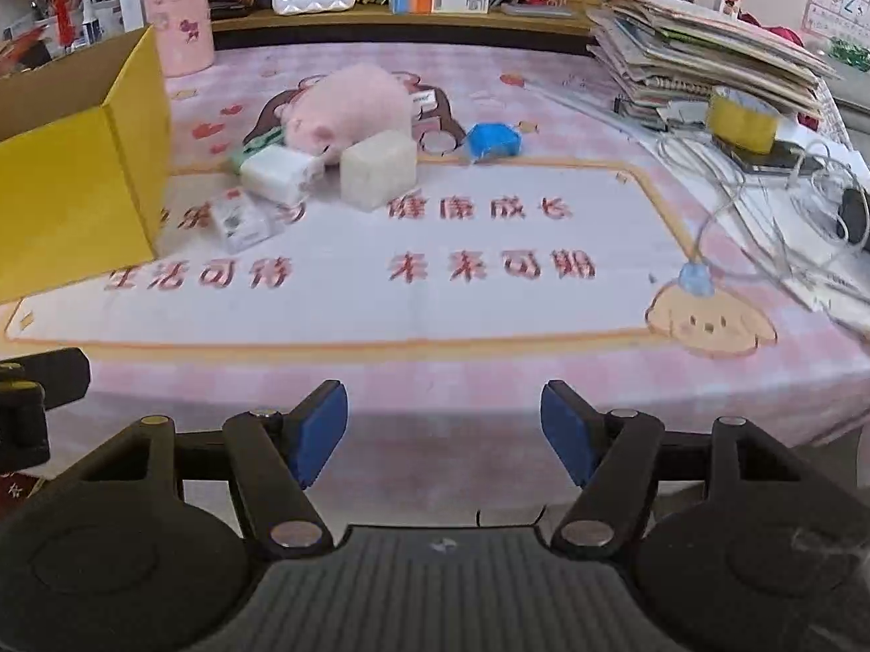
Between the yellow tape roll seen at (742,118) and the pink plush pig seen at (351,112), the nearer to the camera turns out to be the pink plush pig.
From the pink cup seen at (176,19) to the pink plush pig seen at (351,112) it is 39.0 cm.
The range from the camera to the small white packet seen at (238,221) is 32.6 cm.
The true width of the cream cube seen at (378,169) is 6.4 cm.
